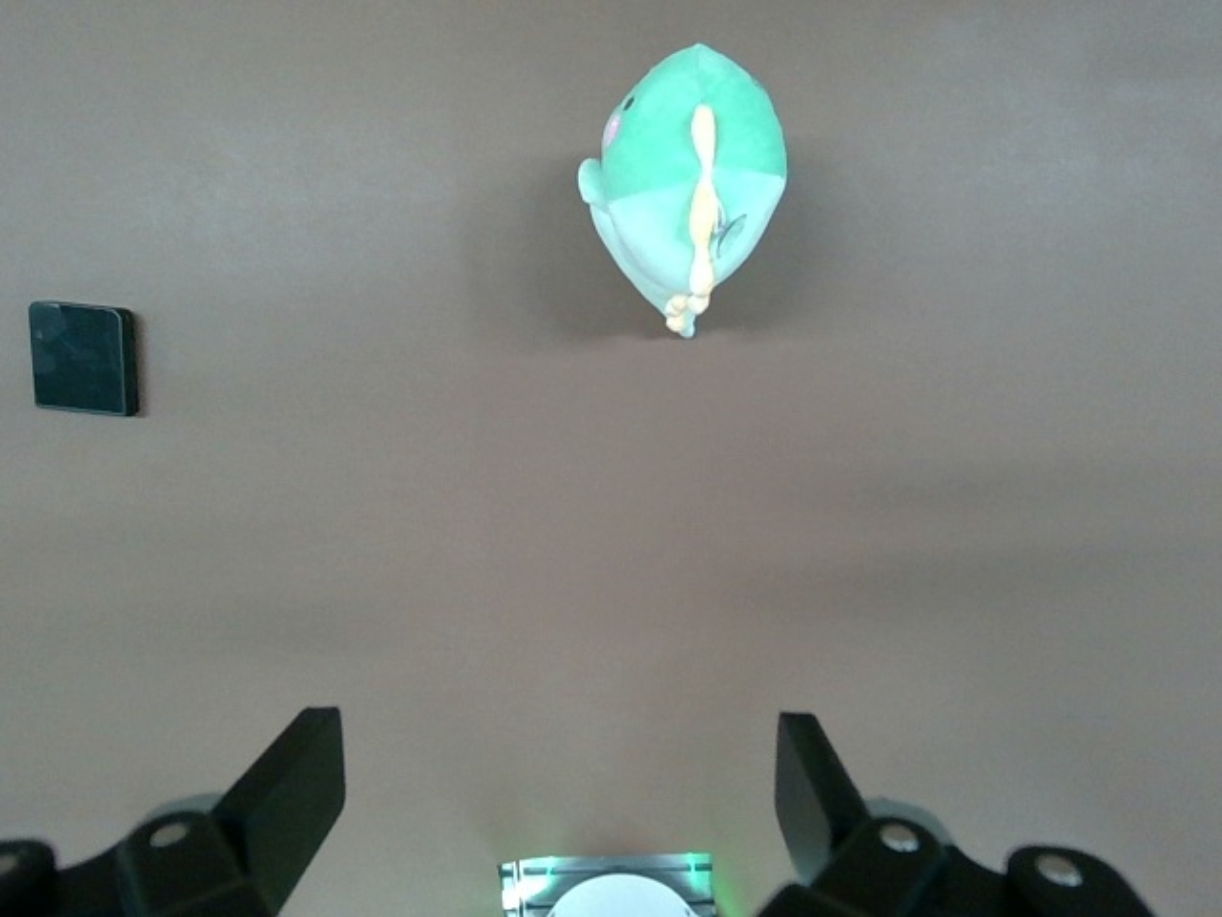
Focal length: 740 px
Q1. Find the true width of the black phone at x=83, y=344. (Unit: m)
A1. 0.077 m.

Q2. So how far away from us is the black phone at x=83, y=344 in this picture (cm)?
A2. 56.9 cm.

